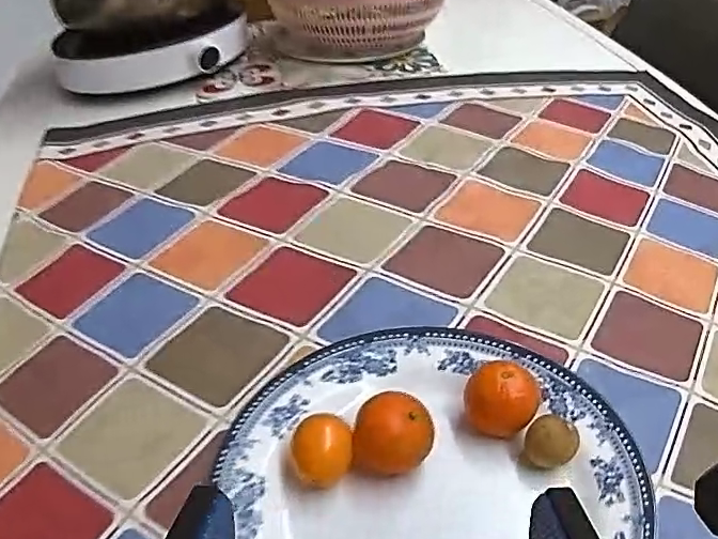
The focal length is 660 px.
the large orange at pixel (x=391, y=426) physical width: 4.0 centimetres
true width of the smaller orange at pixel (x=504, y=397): 4.0 centimetres
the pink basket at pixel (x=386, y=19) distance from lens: 67.7 centimetres
